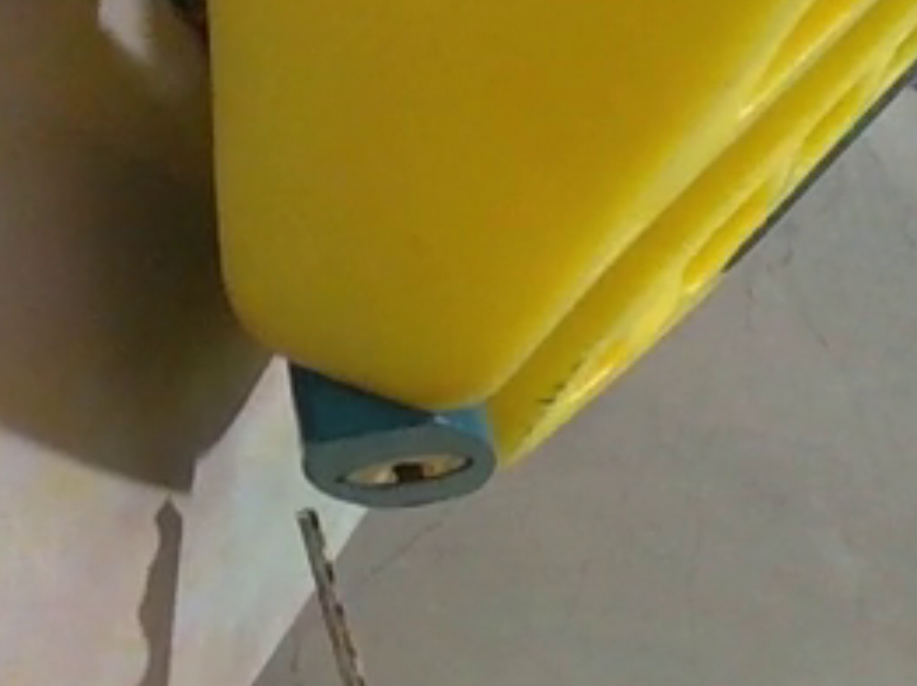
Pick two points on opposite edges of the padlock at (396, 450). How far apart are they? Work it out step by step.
Physical size: about 1.2 cm
Endpoints: (300, 430), (492, 471)
Size in pixels = sqrt((492 - 300)^2 + (471 - 430)^2) = 196 px
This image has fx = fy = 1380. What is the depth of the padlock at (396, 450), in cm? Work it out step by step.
Distance = focal length * physical size / size in pixels = 1380 * 1.2 / 196 = 8.4 cm
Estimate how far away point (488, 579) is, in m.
0.284
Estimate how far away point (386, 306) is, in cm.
7.7
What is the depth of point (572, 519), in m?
0.306
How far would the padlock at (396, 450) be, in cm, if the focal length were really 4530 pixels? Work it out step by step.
Distance = focal length * physical size / size in pixels = 4530 * 1.2 / 196 = 27.7 cm
